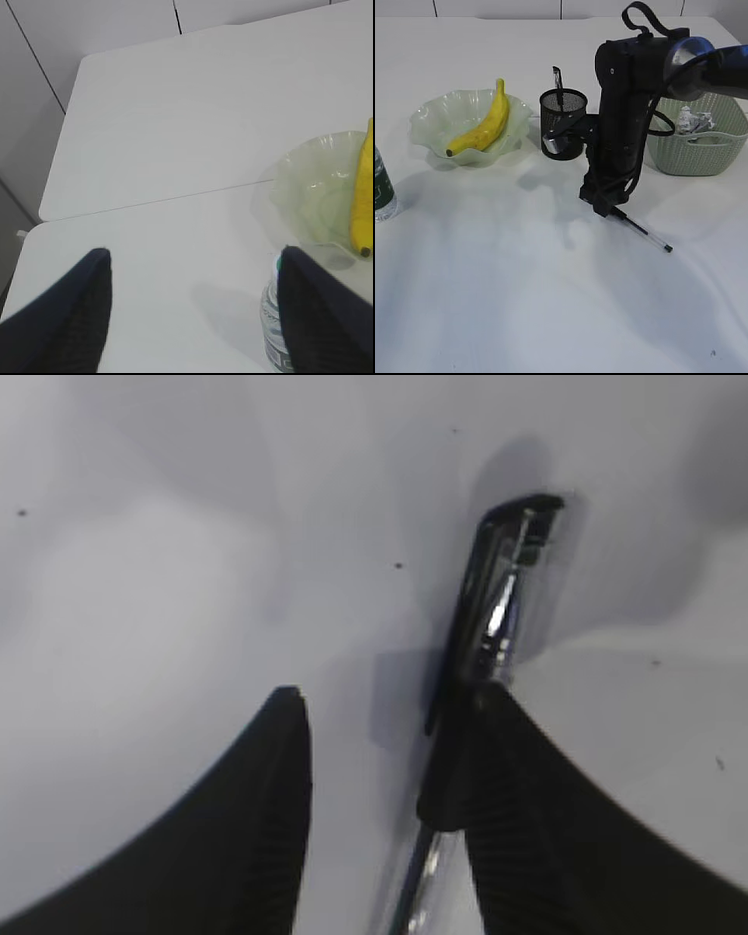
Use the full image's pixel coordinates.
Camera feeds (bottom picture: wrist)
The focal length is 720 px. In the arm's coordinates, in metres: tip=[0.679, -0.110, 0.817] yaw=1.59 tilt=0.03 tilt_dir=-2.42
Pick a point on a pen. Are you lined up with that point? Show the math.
Pen: at (492, 624)
Spot straight below the gripper: (381, 641)
Error right in the picture ~ 0.020 m
Error up in the picture ~ 0.008 m
Picture right, in the arm's axes = (cos(yaw), sin(yaw)) = (cos(1.59), sin(1.59)) = (-0.019, 1.000)
Picture up, in the arm's axes = (-sin(yaw), cos(yaw)) = (-1.000, -0.019)
Move = error right * picture right + error up * picture up = 0.020 * (-0.019, 1.000) + 0.008 * (-1.000, -0.019) = (-0.008, 0.020) m
New position = tip + move = (0.679, -0.110) + (-0.008, 0.020) = (0.671, -0.090) m
Distance to move = sqrt((-0.008)**2 + 0.020**2) = 0.022 m
Lined up (within 0.02 m)? 0.022 >= 0.02, so no
